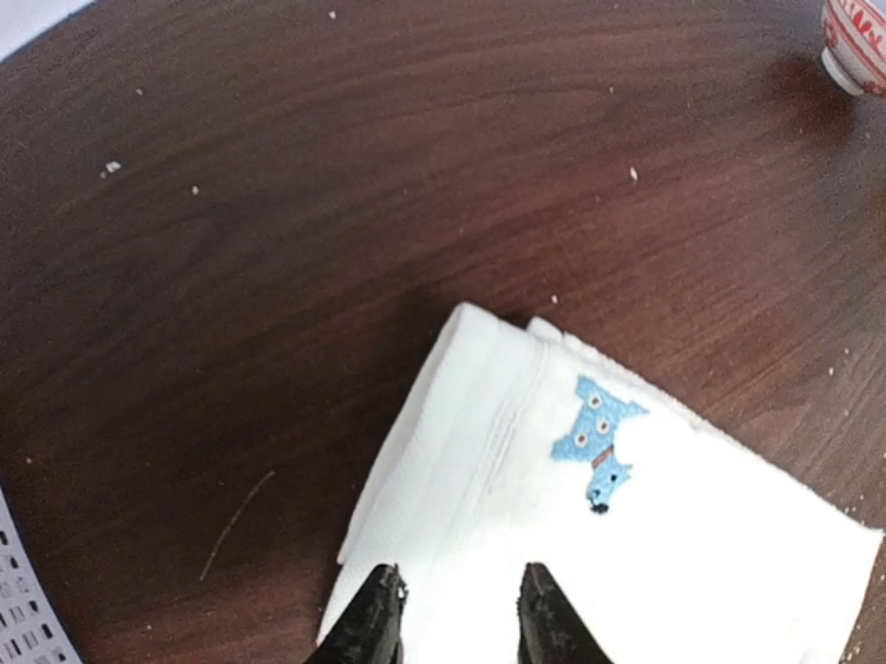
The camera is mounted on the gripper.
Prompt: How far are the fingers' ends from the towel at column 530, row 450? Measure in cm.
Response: 6.6

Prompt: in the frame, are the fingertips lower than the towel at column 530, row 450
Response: yes

